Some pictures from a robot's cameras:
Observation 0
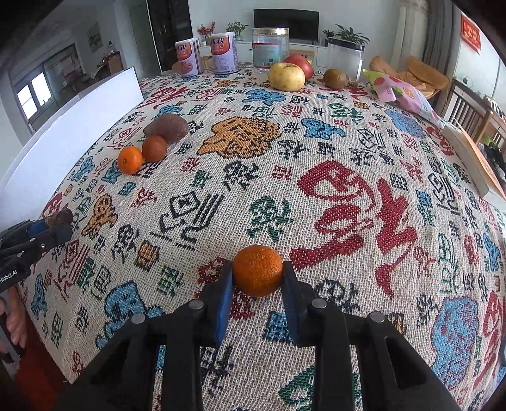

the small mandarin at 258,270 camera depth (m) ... 0.107
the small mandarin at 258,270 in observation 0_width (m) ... 0.029
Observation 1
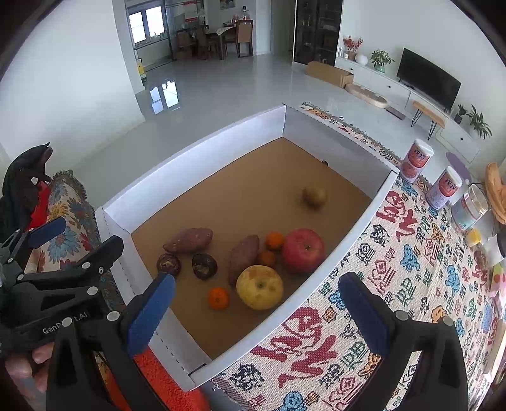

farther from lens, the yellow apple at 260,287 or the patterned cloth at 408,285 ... patterned cloth
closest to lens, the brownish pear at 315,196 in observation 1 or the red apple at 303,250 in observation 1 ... red apple
